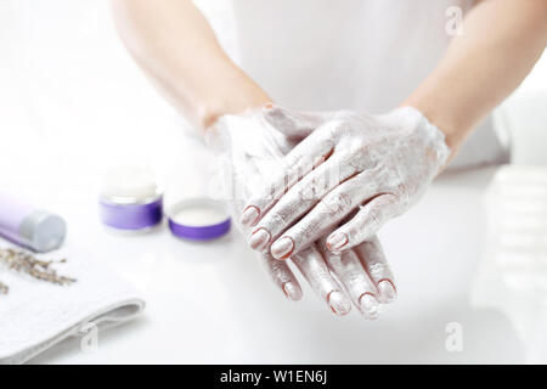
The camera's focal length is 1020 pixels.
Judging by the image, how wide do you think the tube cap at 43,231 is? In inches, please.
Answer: roughly 1.5 inches
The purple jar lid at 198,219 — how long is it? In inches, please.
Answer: My estimate is 2.5 inches.
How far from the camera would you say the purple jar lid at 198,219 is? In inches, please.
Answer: The depth is 41.6 inches.
